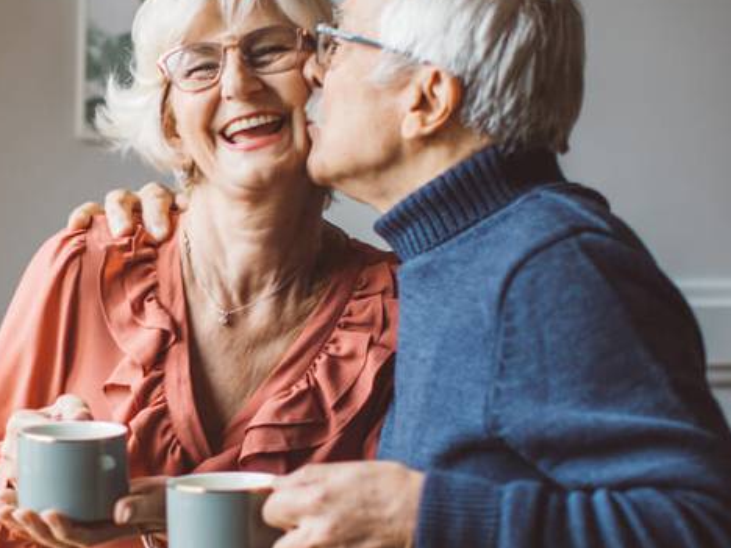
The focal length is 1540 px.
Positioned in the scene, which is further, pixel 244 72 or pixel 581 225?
pixel 244 72

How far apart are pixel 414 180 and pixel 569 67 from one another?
0.14m

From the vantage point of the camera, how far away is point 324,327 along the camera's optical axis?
1.44 m

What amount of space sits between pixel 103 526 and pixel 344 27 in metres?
0.45

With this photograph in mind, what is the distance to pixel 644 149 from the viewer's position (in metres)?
2.13

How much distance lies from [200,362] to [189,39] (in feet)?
1.00

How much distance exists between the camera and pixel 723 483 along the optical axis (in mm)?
1044

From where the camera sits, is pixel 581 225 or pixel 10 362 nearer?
pixel 581 225

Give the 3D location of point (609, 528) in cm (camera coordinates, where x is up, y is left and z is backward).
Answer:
(-17, -16, -104)

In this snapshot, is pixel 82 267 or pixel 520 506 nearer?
pixel 520 506

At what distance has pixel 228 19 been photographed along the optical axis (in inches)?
56.6

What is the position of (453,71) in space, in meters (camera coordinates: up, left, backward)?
(0.15, -0.07, -1.18)

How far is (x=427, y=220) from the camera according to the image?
1.21m

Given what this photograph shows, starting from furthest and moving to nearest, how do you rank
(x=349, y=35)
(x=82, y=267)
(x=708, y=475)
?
1. (x=82, y=267)
2. (x=349, y=35)
3. (x=708, y=475)

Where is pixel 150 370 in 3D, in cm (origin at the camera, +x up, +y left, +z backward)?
(-9, 20, -141)

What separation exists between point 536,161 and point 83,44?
1.16 meters

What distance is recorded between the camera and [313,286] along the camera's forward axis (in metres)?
1.50

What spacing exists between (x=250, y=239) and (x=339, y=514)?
43cm

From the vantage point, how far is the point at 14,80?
2.23 meters

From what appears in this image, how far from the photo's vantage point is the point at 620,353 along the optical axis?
1064 millimetres

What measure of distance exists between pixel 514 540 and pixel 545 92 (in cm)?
35

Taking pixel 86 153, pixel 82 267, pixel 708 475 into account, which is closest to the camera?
pixel 708 475

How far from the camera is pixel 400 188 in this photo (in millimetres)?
1231
